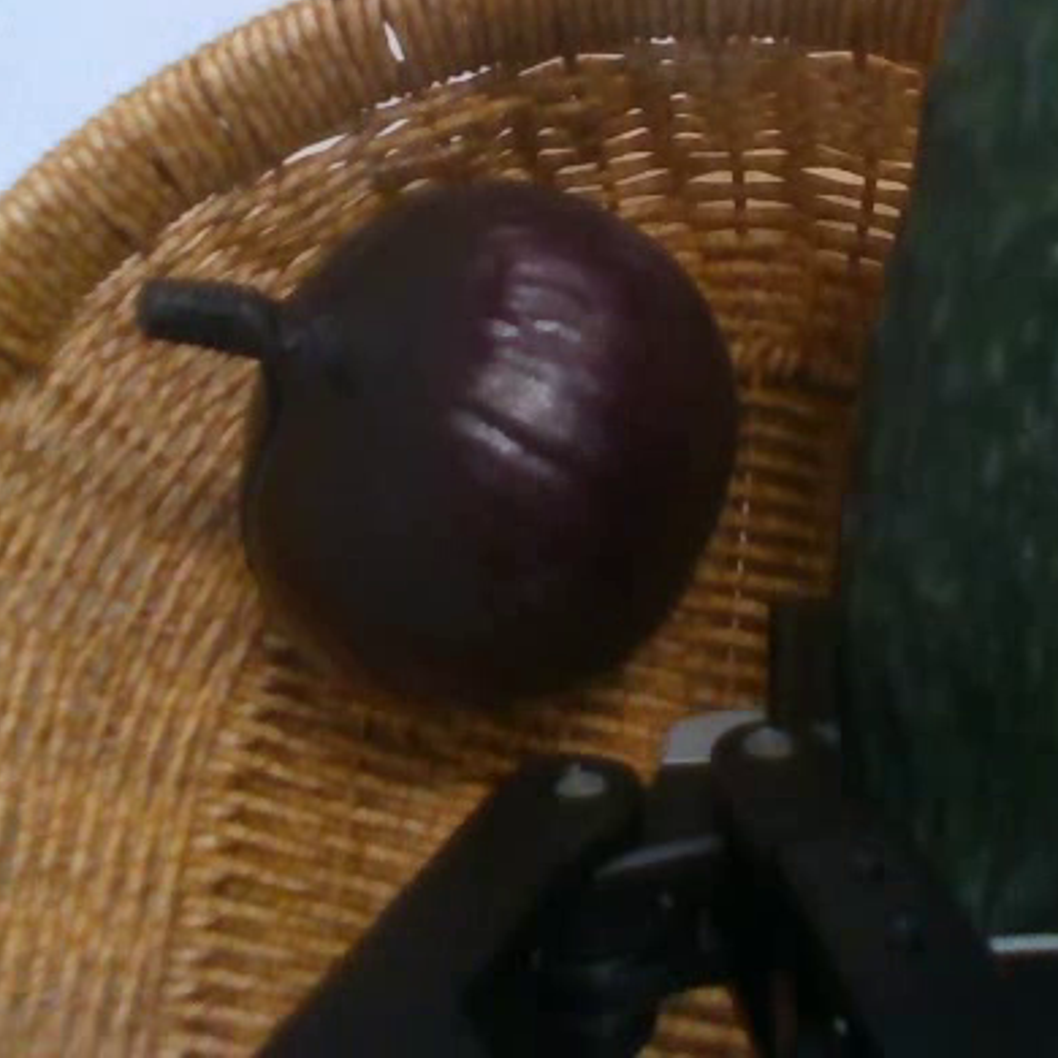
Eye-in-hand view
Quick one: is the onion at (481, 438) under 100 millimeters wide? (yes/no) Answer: yes
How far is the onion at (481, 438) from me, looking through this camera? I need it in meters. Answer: It's roughly 0.219 meters from the lens.
